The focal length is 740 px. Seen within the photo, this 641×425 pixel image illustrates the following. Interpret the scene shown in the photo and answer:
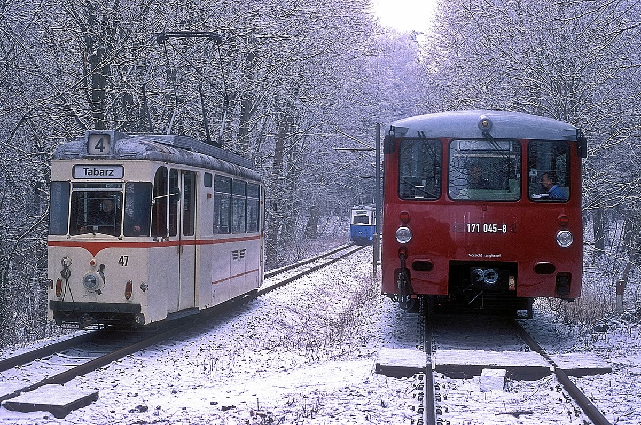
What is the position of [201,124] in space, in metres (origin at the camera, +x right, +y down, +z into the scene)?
(-2.92, -2.17, 18.09)

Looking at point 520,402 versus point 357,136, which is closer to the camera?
point 520,402

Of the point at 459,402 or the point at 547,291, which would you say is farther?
the point at 547,291

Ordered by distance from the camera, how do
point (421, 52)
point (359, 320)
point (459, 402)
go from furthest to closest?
point (421, 52) → point (359, 320) → point (459, 402)

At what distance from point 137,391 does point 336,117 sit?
2152cm

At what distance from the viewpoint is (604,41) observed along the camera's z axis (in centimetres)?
1212

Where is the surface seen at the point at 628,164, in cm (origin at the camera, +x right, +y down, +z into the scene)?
(780, -121, 1866)

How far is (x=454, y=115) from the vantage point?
10109 mm

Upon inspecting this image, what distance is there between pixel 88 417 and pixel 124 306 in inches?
122

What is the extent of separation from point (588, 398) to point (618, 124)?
36.3 ft

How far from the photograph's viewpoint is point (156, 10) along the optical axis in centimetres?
1540

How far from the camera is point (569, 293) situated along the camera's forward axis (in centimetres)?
955

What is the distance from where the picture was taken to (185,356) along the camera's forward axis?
923cm

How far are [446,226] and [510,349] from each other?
177cm

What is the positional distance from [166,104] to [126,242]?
736 centimetres

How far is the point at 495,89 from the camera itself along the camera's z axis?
17.5 m

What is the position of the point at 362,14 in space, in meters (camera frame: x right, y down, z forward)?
(1.42, -6.63, 24.59)

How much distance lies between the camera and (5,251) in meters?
15.3

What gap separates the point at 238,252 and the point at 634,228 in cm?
1148

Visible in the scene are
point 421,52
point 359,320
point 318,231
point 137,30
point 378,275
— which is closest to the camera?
point 359,320

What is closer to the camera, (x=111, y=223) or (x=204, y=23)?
(x=111, y=223)

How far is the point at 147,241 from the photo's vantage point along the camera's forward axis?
934cm

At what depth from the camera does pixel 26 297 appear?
16.7 metres
